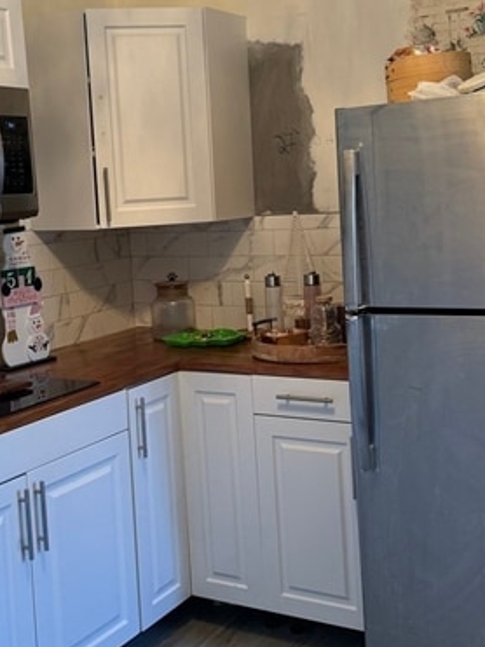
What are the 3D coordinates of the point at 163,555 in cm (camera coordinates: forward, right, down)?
(294, -25, 73)

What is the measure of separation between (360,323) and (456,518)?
0.55 m

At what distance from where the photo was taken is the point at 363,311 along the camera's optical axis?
2.43 meters

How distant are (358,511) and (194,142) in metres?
1.36

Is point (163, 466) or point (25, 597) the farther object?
point (163, 466)

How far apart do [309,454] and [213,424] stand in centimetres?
34

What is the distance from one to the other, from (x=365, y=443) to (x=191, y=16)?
1.57 m

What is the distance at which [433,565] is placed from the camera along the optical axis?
96.3 inches

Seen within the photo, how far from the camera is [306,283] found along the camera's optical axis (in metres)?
3.05

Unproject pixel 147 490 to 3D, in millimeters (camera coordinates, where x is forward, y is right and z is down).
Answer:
(2852, -295, 512)

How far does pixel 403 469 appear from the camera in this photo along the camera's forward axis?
2443 mm

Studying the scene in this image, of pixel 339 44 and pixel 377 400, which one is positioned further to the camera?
pixel 339 44

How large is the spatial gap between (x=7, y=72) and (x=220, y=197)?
0.88 m

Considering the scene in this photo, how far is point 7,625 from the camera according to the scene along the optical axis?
7.73ft

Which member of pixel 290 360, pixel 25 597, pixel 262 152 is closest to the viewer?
pixel 25 597

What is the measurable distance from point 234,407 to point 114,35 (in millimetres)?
1292

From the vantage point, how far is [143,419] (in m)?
2.82

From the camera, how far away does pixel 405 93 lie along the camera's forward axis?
2.64 metres

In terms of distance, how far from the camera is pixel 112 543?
2.71 metres

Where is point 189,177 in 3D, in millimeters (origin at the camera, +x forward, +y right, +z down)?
(3121, -185, -509)

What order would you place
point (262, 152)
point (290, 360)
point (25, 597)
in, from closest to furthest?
point (25, 597) → point (290, 360) → point (262, 152)

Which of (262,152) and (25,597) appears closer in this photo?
(25,597)

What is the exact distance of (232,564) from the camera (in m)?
3.00
